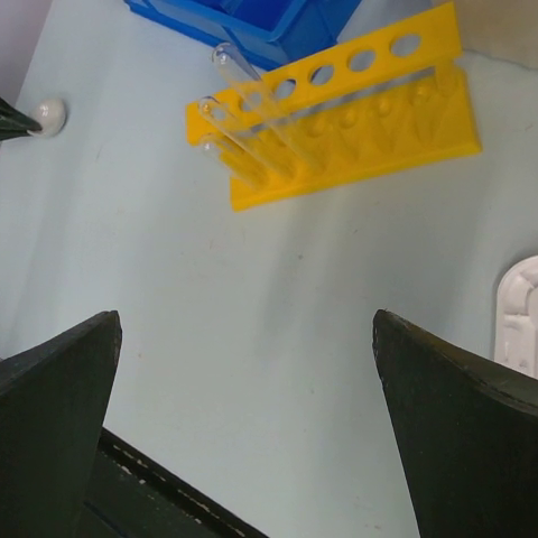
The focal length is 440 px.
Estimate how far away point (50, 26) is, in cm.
71.2
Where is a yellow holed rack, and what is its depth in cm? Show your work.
Position in the image: (418, 122)
Opposite edges: (191, 143), (464, 77)
Apparent size = √((464 - 191)² + (143 - 77)²) = 281 px
True size ≈ 23.8 cm
Distance = focal length × true size / apparent size = 440 × 23.8 / 281 = 37.3 cm
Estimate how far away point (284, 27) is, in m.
0.372
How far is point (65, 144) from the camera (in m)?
0.632
